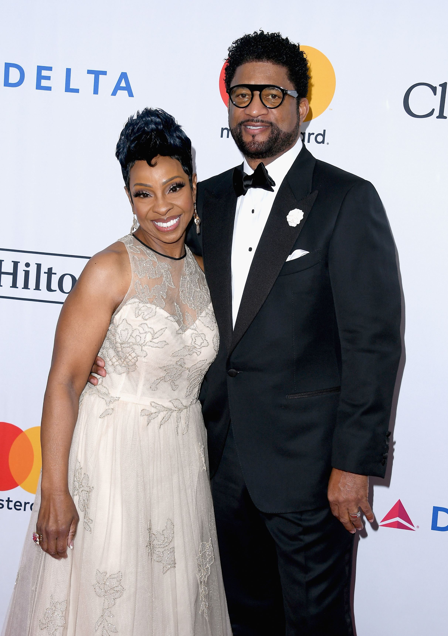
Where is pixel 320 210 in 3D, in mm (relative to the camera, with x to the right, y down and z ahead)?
(298, -330, 1673)

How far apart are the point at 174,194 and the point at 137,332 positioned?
44cm

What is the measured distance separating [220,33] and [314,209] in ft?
3.31

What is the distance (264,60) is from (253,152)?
0.97ft

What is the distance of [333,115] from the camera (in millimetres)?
2195

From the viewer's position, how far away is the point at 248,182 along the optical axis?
1795 millimetres

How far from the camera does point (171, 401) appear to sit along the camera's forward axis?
67.0 inches

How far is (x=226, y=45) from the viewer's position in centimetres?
220

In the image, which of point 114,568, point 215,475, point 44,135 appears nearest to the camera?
point 114,568

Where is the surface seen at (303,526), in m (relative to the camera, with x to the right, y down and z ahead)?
(0.26, 0.68, 1.77)

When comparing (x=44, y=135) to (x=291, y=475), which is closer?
(x=291, y=475)

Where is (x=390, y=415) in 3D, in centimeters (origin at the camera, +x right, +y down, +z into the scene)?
(54, 32, 178)

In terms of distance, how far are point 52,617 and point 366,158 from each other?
197 centimetres

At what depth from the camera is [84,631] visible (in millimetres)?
1581

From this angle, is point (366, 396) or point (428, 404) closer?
point (366, 396)

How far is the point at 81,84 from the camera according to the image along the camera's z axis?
2.30 m

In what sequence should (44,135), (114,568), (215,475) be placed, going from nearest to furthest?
(114,568) → (215,475) → (44,135)

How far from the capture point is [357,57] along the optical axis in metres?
2.14

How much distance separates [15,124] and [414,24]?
1.68 m

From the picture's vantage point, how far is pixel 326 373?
5.66 feet

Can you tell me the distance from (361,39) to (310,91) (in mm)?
271

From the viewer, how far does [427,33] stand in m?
2.10

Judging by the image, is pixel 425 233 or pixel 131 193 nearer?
pixel 131 193
